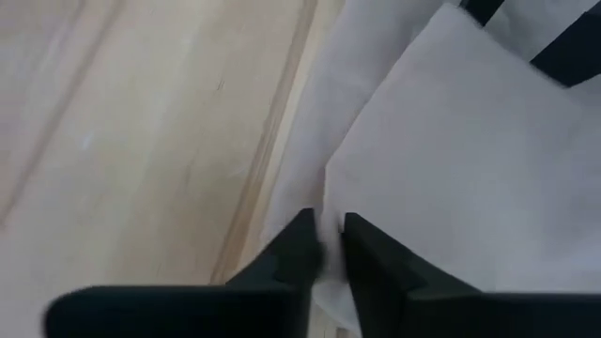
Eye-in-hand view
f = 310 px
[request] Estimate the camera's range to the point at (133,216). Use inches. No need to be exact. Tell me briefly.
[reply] The point at (133,216) sits 4 inches from the camera.
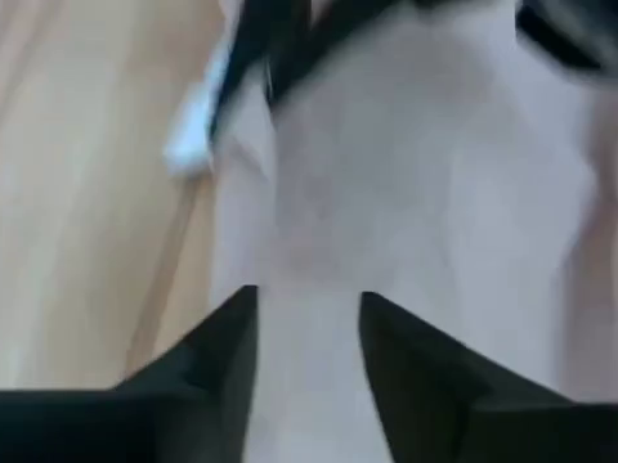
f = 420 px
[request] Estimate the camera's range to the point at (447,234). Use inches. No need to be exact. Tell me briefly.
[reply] The point at (447,234) sits 8 inches from the camera.
